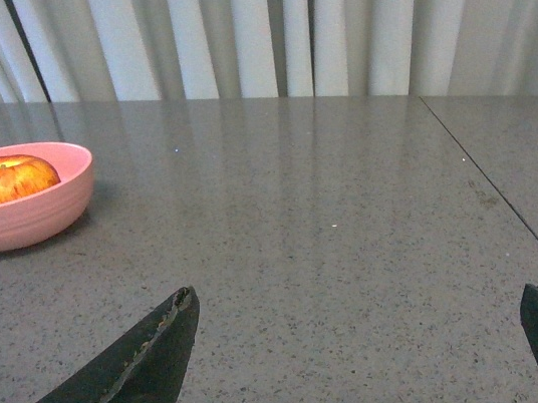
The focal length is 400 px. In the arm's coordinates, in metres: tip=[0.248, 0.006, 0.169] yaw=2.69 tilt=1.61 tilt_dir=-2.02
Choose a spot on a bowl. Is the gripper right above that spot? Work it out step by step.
Bowl: at (39, 212)
Spot straight below the gripper: below the image
Gap right in the image: about -0.217 m
Gap up in the image: about 0.181 m
Image right, in the arm's axes = (cos(yaw), sin(yaw)) = (cos(2.69), sin(2.69)) = (-0.900, 0.436)
Image up, in the arm's axes = (-sin(yaw), cos(yaw)) = (-0.436, -0.900)
Move = gap right * image right + gap up * image up = -0.217 * (-0.900, 0.436) + 0.181 * (-0.436, -0.900) = (0.116, -0.258) m
Target = tip + move = (0.248, 0.006) + (0.116, -0.258) = (0.364, -0.252) m
Length of the move = sqrt(0.116^2 + (-0.258)^2) = 0.283 m
Lined up (within 0.02 m)? 0.283 >= 0.02, so no
